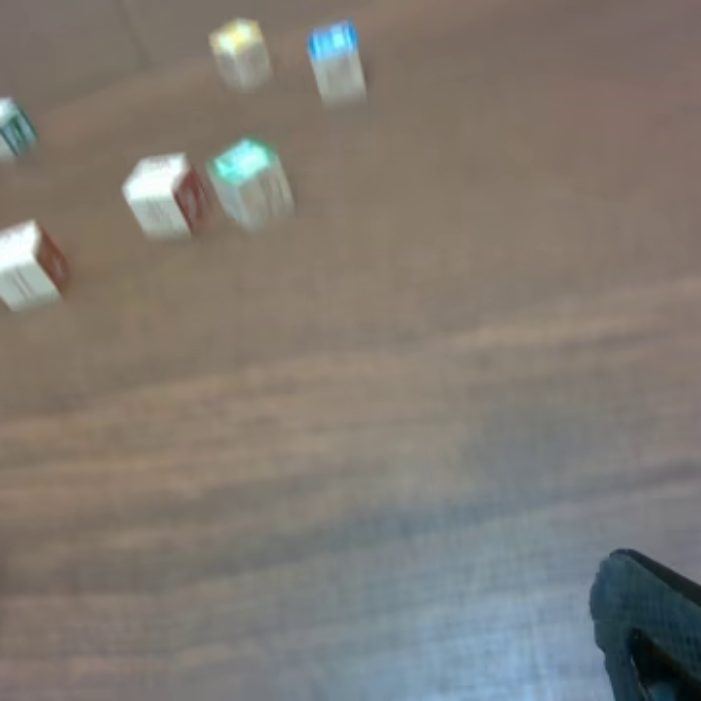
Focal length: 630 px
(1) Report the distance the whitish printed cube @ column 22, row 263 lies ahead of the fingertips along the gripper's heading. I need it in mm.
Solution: 246 mm.
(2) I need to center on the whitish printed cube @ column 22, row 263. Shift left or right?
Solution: Left.
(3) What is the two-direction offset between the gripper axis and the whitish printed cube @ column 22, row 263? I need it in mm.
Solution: Left by 143 mm; down by 26 mm.
